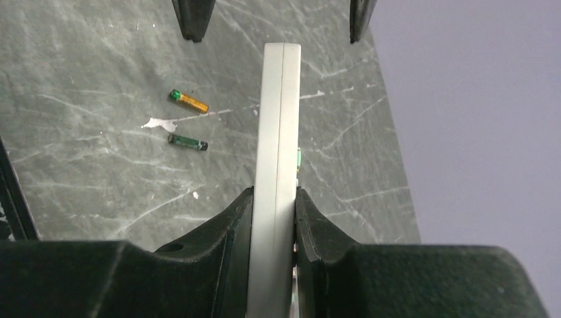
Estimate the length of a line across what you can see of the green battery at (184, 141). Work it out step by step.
Actual span ≈ 4.3 cm
Opposite edges: (168, 137), (207, 147)
Span in pixels = √((207 - 168)² + (147 - 137)²) = 40 px
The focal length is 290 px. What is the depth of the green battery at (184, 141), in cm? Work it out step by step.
Depth = focal length · actual span / span in pixels = 290 · 4.3 / 40 = 31.2 cm
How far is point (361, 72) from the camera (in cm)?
63.3
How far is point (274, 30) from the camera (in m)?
0.44
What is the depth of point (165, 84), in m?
0.31
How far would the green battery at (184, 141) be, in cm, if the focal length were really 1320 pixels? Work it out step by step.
Depth = focal length · actual span / span in pixels = 1320 · 4.3 / 40 = 141.9 cm
